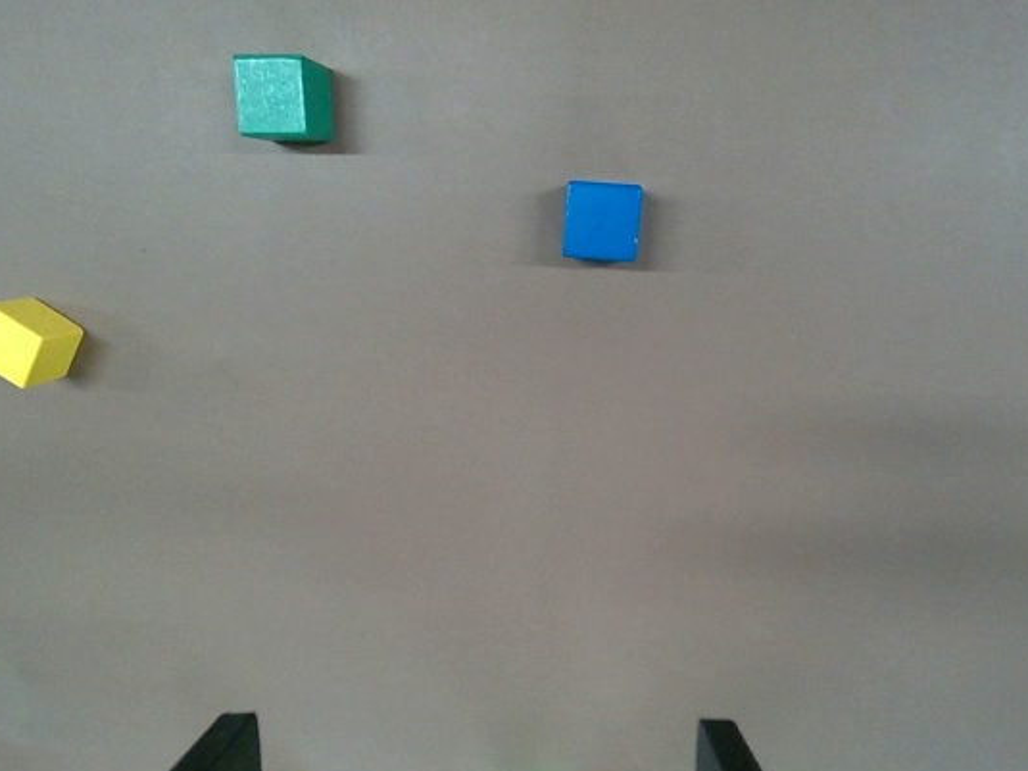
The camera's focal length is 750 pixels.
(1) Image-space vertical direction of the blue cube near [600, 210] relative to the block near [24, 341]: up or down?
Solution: up
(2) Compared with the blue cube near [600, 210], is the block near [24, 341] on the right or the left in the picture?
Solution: left
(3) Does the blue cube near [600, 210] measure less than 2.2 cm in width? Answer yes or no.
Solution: no
